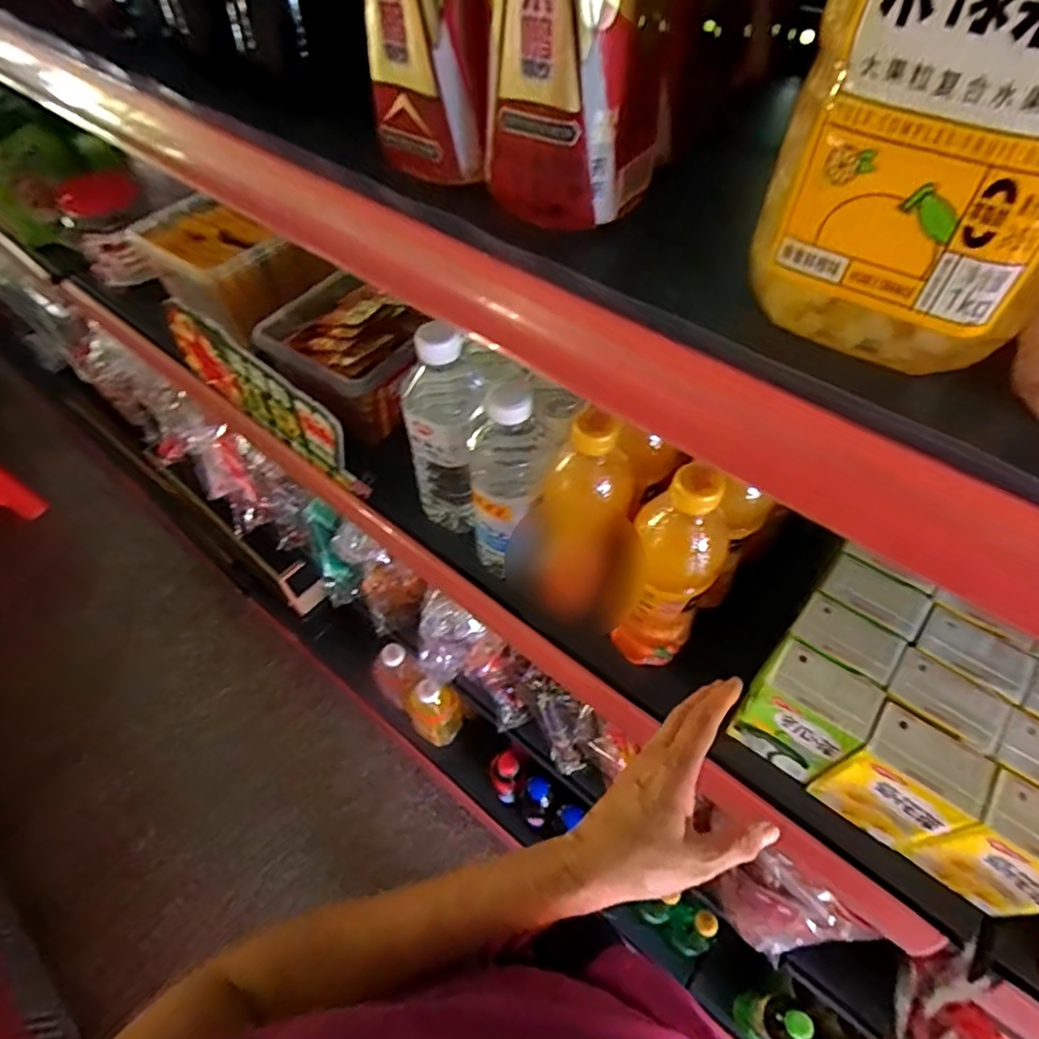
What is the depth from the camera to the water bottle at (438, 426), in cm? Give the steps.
Edge pixels: (450, 325), (430, 520)
Actual span parallel to the image plane ≈ 16.7 cm
Apparent span = √((450 - 430)² + (520 - 325)²) = 196 px
Focal length ≈ 620 px
Depth = focal length · actual span / apparent span = 620 · 16.7 / 196 = 52.8 cm
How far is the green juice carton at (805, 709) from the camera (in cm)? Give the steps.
Edge pixels: (752, 682), (861, 749)
Actual span parallel to the image plane ≈ 8.9 cm
Apparent span = √((861 - 752)² + (749 - 682)²) = 128 px
Depth = focal length · actual span / apparent span = 620 · 8.9 / 128 = 43.1 cm
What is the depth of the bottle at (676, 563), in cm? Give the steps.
Edge pixels: (697, 461), (654, 666)
Actual span parallel to the image plane ≈ 14.8 cm
Apparent span = √((697 - 654)² + (666 - 461)²) = 209 px
Depth = focal length · actual span / apparent span = 620 · 14.8 / 209 = 43.9 cm
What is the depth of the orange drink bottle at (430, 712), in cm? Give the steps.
Edge pixels: (435, 679), (435, 747)
Actual span parallel to the image plane ≈ 13.1 cm
Apparent span = 747 - 679 = 68 px
Depth = focal length · actual span / apparent span = 620 · 13.1 / 68 = 119.4 cm
